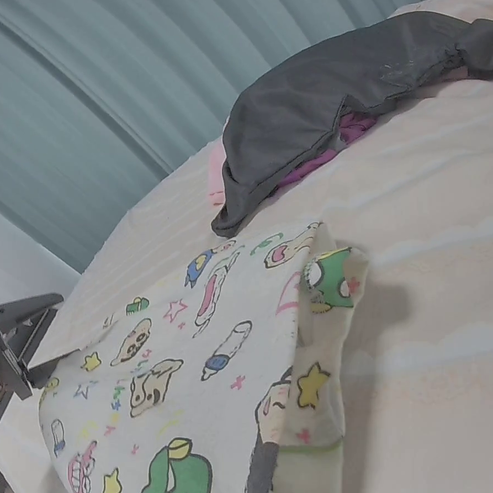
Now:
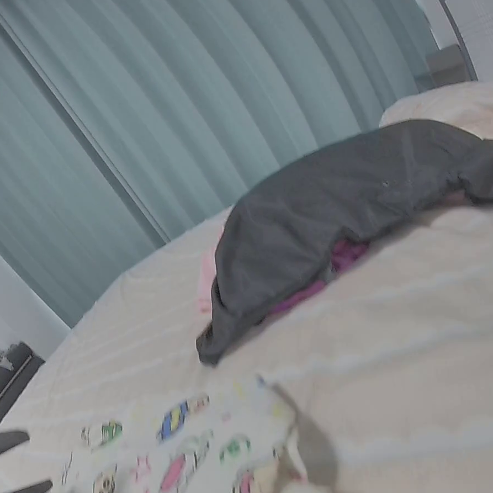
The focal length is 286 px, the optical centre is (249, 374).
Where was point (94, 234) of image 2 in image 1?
[95, 176]
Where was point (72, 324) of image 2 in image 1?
[85, 268]
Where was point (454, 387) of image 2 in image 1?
[468, 196]
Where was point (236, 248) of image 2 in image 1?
[243, 131]
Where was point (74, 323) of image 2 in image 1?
[86, 266]
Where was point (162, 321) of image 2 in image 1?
[175, 226]
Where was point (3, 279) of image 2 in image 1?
[9, 238]
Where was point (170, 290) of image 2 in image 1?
[180, 202]
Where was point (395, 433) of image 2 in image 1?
[416, 236]
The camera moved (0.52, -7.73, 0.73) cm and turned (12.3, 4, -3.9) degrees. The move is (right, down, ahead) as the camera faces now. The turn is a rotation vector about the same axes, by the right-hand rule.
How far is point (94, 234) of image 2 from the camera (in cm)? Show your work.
Match in image 1: (95, 176)
Lens distortion: too large to triangulate
Depth by eye: about 165.8 cm
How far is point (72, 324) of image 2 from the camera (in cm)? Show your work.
Match in image 1: (85, 268)
Lens distortion: too large to triangulate
Depth by eye: about 241.2 cm
